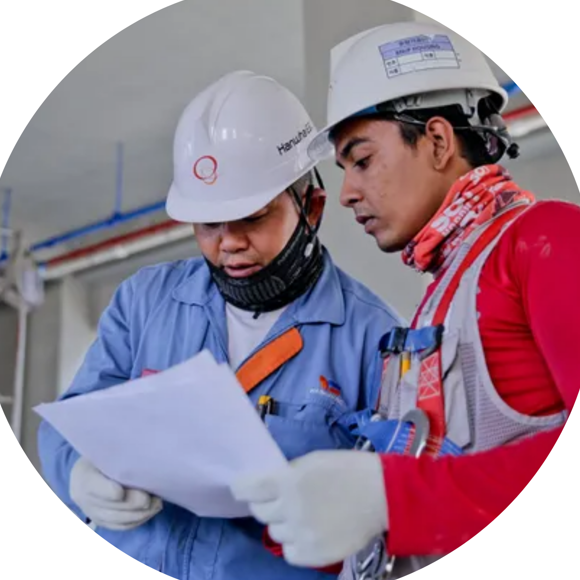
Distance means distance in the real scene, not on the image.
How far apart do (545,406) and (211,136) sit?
0.79m

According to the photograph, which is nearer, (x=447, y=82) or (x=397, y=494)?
(x=397, y=494)

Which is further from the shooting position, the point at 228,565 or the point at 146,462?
the point at 228,565

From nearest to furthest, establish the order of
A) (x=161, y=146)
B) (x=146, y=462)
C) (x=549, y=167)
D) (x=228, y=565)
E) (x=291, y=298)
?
(x=146, y=462) < (x=228, y=565) < (x=291, y=298) < (x=549, y=167) < (x=161, y=146)

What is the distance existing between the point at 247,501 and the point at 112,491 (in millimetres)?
268

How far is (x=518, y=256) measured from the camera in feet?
2.86

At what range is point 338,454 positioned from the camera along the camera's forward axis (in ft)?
2.76

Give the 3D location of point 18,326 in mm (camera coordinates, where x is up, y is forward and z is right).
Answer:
(-157, 3439, -1160)

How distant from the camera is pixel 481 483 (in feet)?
2.60

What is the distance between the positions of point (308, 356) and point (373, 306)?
16cm

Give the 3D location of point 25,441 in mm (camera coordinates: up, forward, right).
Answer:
(-705, 3743, -1233)

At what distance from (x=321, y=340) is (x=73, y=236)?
2.44 m

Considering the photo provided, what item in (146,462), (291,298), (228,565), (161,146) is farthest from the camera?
(161,146)

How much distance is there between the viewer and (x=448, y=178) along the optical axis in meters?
1.10

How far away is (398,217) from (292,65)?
4.64ft

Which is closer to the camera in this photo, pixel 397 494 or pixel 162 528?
pixel 397 494

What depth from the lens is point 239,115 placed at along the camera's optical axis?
143 centimetres

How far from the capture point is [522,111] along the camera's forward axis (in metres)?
2.35

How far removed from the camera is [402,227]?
113 cm

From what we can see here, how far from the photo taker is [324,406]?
1254 mm

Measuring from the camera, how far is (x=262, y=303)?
4.62 feet

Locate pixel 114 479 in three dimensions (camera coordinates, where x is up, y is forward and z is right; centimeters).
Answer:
(-25, 108, -24)

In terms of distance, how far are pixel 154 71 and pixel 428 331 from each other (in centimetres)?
181
